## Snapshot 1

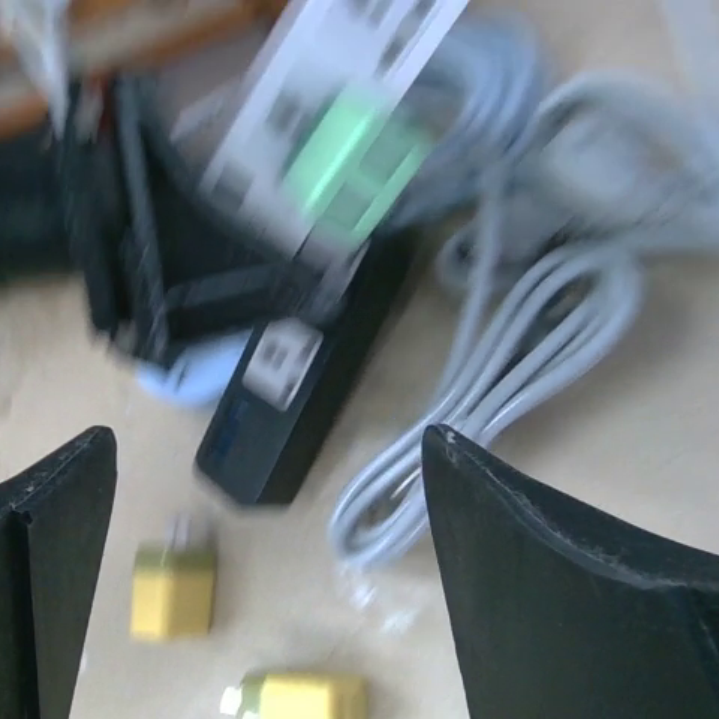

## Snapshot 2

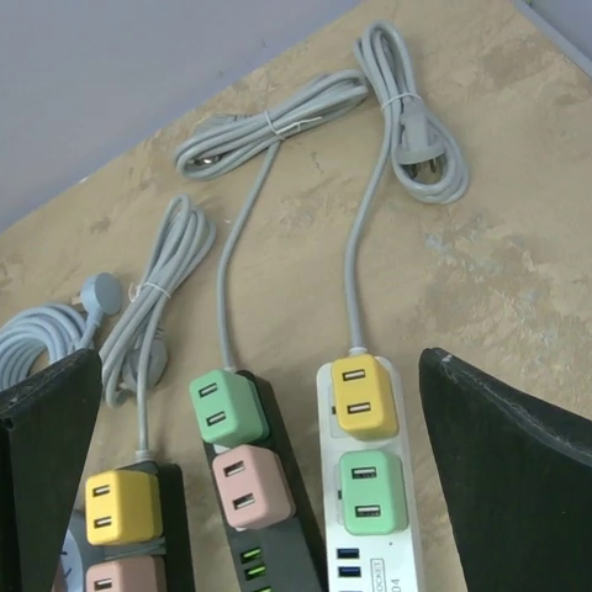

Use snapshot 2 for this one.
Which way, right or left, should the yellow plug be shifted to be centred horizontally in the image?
right
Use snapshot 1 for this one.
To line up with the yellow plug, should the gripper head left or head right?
left
